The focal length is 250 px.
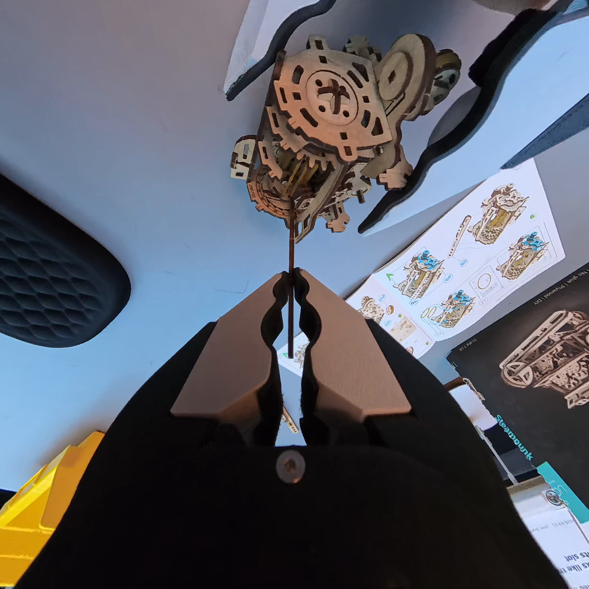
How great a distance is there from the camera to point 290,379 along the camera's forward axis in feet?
1.053

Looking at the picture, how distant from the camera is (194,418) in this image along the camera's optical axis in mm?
63

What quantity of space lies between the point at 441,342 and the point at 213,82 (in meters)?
0.345

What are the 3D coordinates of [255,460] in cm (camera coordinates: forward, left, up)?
(5.1, 0.8, -3.4)

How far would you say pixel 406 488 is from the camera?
4.7 cm

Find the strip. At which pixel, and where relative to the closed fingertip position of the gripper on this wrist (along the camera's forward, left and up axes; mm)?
(290, 248), offset (1, 1, 15)

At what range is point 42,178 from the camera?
17.4cm

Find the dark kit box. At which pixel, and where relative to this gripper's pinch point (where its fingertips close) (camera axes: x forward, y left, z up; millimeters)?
[541,367], offset (92, -247, -85)

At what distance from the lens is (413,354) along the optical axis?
1.010 ft

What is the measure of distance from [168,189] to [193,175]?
0.022 metres

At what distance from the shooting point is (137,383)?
29.4cm

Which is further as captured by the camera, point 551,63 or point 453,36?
point 453,36

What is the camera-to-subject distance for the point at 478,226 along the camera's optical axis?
22.9 centimetres

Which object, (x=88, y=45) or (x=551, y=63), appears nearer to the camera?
(x=551, y=63)

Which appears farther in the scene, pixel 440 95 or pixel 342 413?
pixel 440 95

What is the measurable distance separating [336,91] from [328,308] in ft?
0.296

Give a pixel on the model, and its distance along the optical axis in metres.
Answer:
[331, 105], 0.102 metres

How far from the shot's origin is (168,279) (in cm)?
22.7

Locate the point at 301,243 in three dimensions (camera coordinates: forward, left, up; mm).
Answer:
(221, -6, 45)

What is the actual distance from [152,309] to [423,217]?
0.268 metres
